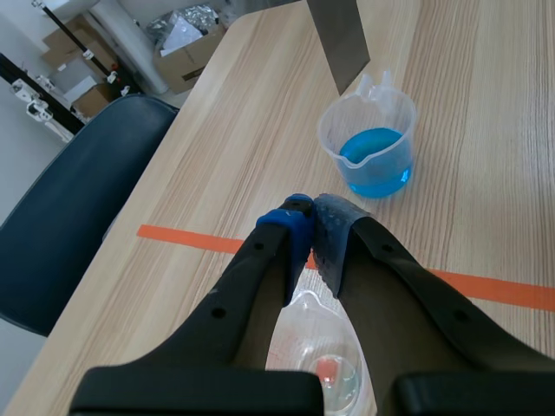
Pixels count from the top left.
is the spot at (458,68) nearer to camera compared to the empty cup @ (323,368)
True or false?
False

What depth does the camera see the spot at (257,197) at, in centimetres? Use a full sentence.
The distance from the camera to the spot at (257,197) is 44.8 cm.

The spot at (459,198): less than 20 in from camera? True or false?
True

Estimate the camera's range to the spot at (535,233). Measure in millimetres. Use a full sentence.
The spot at (535,233) has a depth from the camera of 296 mm.

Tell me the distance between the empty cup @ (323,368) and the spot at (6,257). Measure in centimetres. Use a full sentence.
The actual distance between the empty cup @ (323,368) and the spot at (6,257) is close to 50.0 cm.

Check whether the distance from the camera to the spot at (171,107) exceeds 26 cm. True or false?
True

